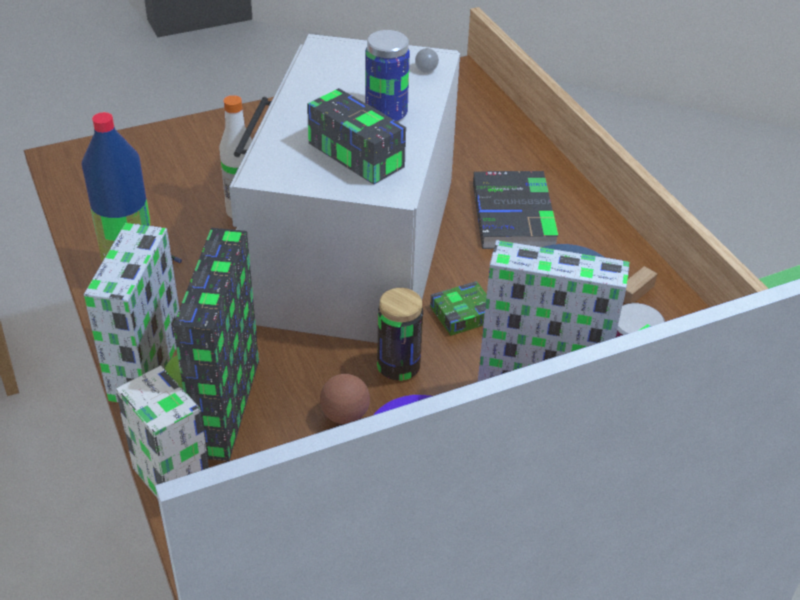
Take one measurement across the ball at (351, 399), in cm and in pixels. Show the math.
Actual span ~ 7.0 cm
Edge pixels: (320, 399), (369, 399)
Apparent span = 369 - 320 = 49 px
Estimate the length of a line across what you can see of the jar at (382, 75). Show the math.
Actual span ~ 6.5 cm
Edge pixels: (365, 75), (408, 75)
Apparent span = 408 - 365 = 43 px
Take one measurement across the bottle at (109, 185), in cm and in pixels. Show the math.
Actual span ~ 8.4 cm
Edge pixels: (87, 190), (142, 178)
Apparent span = sqrt((142 - 87)**2 + (190 - 178)**2) = 56 px
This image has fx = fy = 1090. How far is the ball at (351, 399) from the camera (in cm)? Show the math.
Depth = focal length * actual span / apparent span = 1090 * 7.0 / 49 = 155.7 cm
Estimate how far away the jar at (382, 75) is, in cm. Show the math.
Depth = focal length * actual span / apparent span = 1090 * 6.5 / 43 = 164.8 cm
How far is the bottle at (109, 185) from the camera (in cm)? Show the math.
Depth = focal length * actual span / apparent span = 1090 * 8.4 / 56 = 163.5 cm
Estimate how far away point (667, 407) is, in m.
1.27
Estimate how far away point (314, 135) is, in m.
1.63
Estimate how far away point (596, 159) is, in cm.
202.2
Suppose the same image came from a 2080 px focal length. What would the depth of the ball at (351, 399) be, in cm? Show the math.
Depth = focal length * actual span / apparent span = 2080 * 7.0 / 49 = 297.1 cm
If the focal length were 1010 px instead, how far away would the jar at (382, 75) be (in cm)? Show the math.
Depth = focal length * actual span / apparent span = 1010 * 6.5 / 43 = 152.7 cm
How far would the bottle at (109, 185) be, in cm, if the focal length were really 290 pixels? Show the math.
Depth = focal length * actual span / apparent span = 290 * 8.4 / 56 = 43.5 cm
